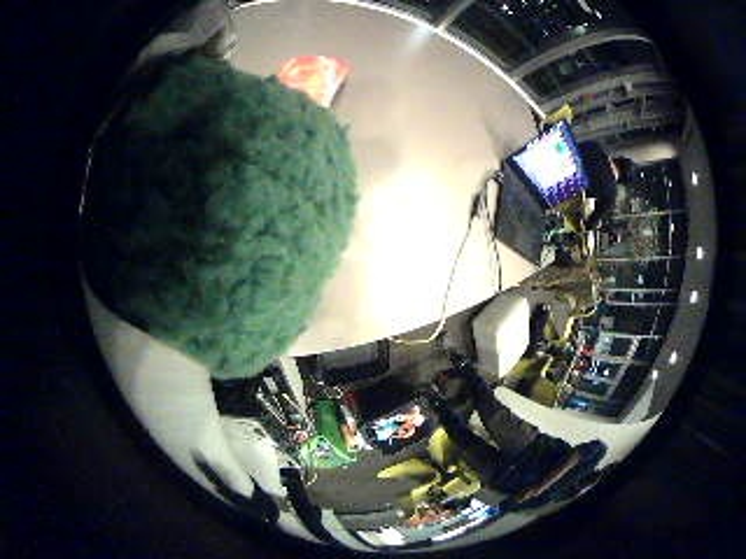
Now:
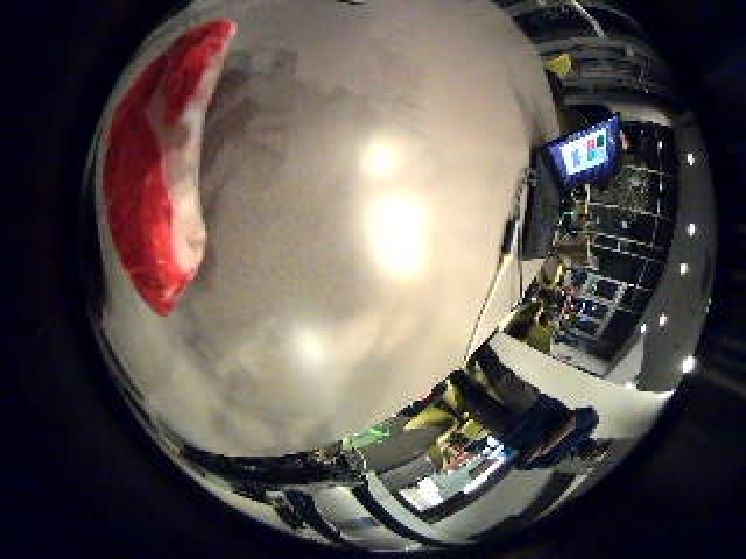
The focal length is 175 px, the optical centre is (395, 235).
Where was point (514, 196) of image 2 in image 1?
[480, 184]
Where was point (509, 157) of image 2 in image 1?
[474, 158]
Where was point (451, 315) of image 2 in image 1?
[424, 241]
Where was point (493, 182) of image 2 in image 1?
[458, 166]
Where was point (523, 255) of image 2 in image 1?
[496, 233]
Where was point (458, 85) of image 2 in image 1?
[435, 112]
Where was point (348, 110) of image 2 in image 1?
[377, 112]
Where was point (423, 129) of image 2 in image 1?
[410, 127]
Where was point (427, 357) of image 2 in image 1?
[403, 274]
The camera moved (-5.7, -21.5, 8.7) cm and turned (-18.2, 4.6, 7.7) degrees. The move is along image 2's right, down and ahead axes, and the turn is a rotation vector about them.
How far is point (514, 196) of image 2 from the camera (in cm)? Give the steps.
In image 1: (480, 184)
Lens distortion: too large to triangulate
Depth by eye ≈ 28.3 cm
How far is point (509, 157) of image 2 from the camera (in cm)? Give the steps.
In image 1: (474, 158)
Lens distortion: too large to triangulate
Depth by eye ≈ 25.7 cm
